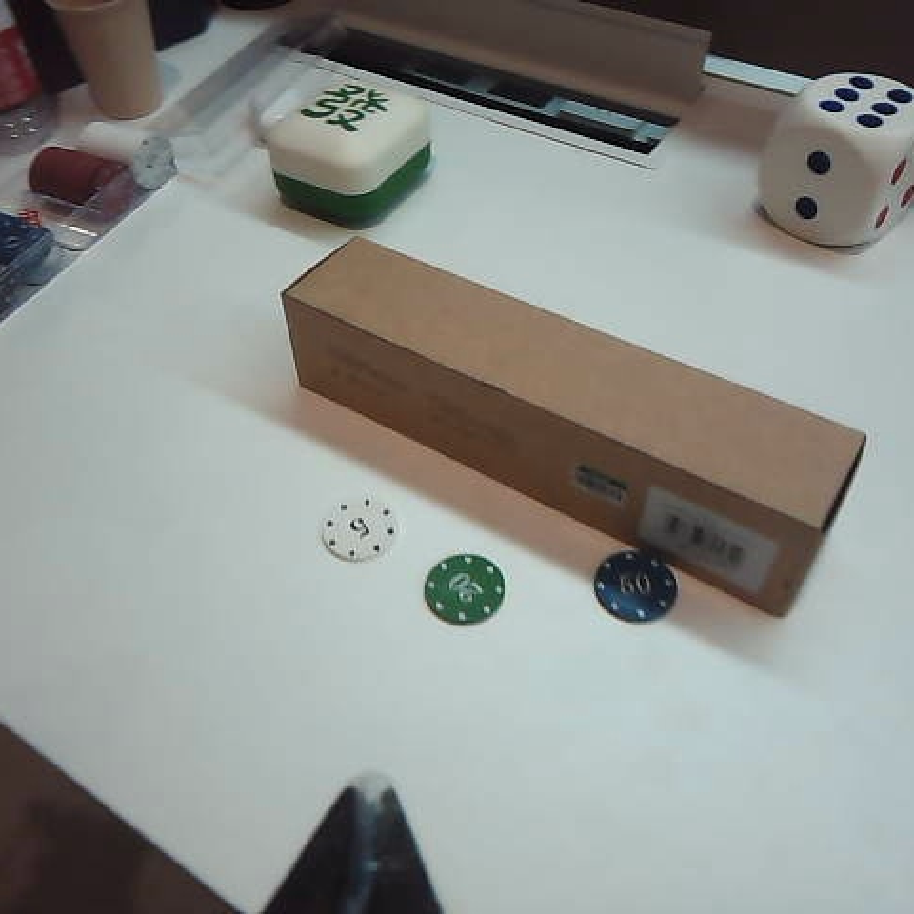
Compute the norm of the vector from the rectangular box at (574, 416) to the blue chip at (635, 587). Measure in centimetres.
Approx. 8.8 cm.
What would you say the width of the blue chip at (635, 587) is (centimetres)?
Approx. 3.8 cm.
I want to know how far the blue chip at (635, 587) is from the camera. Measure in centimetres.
Approx. 41.2 cm.
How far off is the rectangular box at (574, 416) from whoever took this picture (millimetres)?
Approx. 397 mm.
